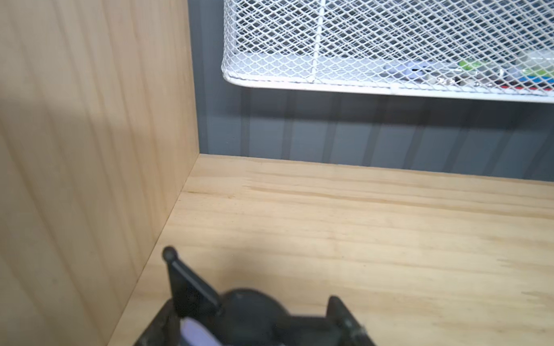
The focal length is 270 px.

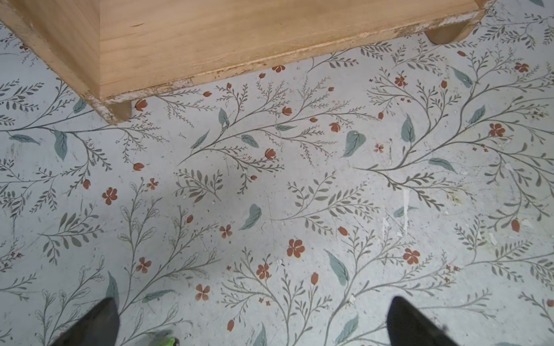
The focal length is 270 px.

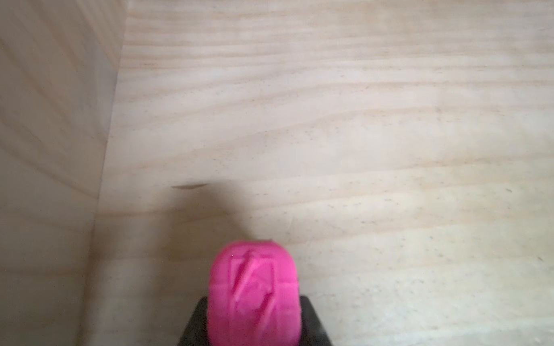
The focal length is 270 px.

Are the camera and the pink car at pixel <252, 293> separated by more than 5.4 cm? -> Yep
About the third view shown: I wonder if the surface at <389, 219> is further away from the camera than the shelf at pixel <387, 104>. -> Nope
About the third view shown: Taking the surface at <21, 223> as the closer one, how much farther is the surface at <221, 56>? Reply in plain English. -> Looks like 8 cm.
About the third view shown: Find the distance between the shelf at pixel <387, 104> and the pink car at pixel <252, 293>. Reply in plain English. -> 11 cm or so.
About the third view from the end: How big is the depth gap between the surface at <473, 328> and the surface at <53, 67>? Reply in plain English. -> The gap is 7 cm.
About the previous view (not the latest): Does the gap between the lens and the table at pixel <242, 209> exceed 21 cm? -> Yep
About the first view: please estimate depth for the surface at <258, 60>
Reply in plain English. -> Roughly 19 cm from the viewpoint.
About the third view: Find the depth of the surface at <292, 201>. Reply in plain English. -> 12 cm or so.
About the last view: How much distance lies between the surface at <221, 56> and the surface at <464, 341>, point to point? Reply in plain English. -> approx 16 cm
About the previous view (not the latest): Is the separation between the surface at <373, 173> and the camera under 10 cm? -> Nope
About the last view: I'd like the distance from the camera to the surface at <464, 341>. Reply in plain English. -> Roughly 11 cm from the viewpoint.
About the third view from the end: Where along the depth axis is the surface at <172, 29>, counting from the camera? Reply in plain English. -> 16 cm, roughly.
